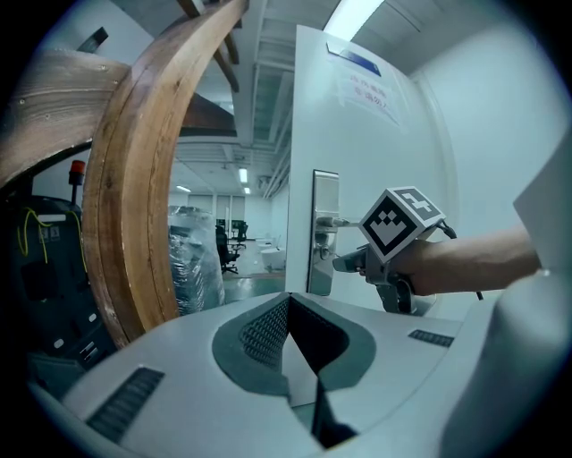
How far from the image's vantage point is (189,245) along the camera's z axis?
0.633 m

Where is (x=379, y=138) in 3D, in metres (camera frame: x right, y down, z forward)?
(0.301, -0.299, 0.346)

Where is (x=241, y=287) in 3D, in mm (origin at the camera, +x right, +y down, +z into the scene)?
(-741, 946, 2007)

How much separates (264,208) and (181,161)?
2.468 m

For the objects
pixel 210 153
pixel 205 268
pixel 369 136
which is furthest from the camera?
pixel 210 153

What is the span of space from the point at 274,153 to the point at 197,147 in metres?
1.536

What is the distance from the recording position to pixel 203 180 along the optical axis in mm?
3155

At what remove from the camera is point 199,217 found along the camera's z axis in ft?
2.416

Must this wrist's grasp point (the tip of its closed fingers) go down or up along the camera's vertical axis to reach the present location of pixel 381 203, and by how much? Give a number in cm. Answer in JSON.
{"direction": "up", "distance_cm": 8.4}

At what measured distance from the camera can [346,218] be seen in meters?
0.339

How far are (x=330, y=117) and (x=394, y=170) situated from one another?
0.896 ft

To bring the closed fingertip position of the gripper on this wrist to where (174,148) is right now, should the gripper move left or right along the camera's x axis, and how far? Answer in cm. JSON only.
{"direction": "left", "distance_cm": 29.8}

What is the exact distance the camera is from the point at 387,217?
13.7cm

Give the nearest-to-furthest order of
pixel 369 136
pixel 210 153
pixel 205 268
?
pixel 369 136 < pixel 205 268 < pixel 210 153

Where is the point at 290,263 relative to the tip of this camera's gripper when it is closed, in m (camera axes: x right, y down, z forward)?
(-0.001, 0.031, 0.210)

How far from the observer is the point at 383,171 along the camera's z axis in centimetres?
35.6

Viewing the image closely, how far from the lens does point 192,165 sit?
2823 mm

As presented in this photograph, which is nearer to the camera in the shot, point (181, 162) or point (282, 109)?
point (282, 109)

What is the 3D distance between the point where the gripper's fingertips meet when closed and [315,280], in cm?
24.1

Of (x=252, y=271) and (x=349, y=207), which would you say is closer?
(x=349, y=207)

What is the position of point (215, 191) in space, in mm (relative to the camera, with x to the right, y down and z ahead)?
(-1925, -986, 3295)

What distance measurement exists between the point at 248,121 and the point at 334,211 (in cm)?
193.0

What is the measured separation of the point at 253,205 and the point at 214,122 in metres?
2.656

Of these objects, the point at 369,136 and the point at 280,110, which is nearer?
the point at 369,136

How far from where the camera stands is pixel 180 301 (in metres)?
0.583

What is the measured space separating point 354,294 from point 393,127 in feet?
2.004

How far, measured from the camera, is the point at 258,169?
10.289 feet
